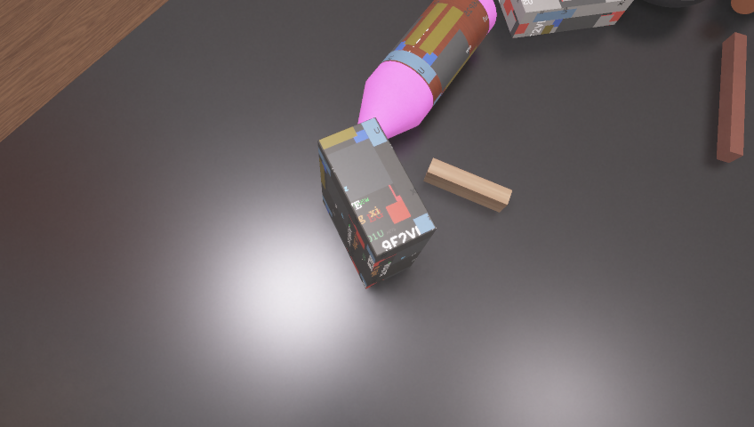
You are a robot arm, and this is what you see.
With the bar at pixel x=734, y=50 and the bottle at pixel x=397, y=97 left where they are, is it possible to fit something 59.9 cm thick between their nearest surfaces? No.
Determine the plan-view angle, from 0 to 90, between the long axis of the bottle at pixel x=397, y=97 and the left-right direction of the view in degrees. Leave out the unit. 56
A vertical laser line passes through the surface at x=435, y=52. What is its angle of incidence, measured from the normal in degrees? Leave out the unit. 18
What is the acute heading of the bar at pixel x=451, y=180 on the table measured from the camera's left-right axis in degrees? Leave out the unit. 23
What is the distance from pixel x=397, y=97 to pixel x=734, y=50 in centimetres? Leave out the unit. 41.1
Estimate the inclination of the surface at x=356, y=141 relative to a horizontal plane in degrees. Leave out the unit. 0
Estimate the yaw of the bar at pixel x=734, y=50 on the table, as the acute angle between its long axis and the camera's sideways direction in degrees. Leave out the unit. 73
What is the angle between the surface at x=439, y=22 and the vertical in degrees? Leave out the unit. 81
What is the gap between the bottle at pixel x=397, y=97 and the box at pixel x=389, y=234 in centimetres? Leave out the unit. 1.1
